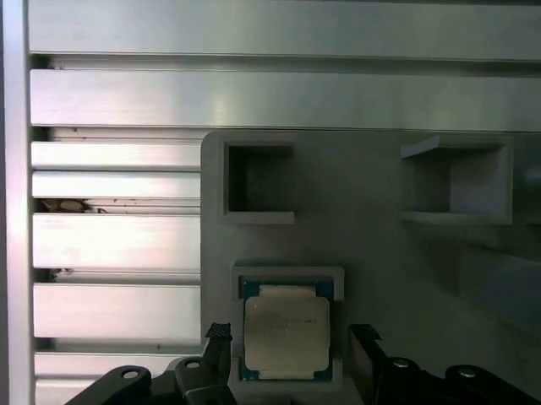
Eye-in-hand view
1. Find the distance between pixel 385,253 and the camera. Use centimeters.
18.1 centimeters
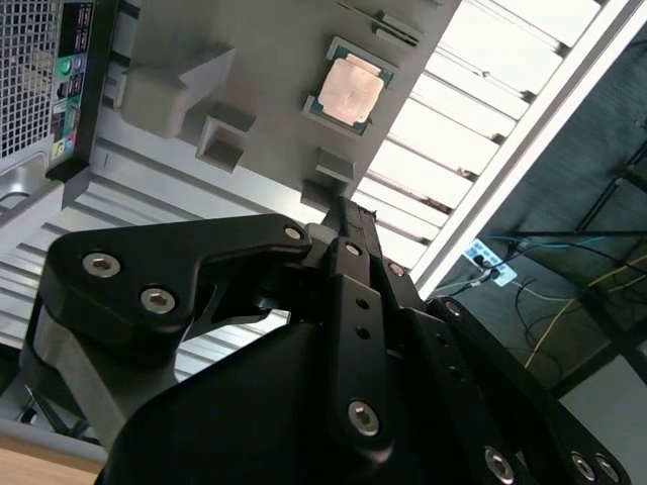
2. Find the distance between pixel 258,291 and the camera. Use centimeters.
10.8 centimeters
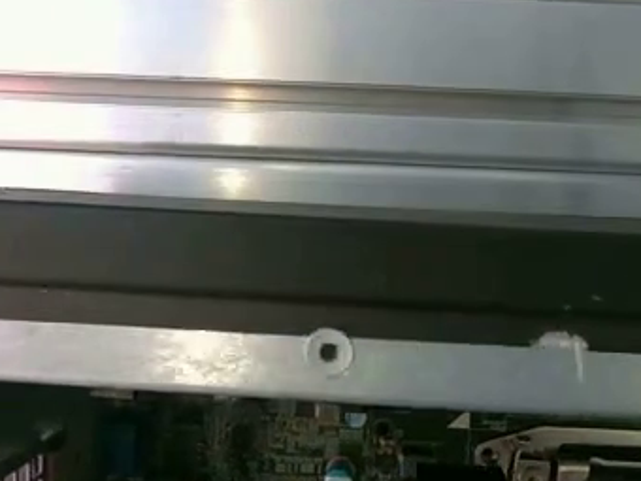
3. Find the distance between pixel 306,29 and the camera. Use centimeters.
24.4 centimeters
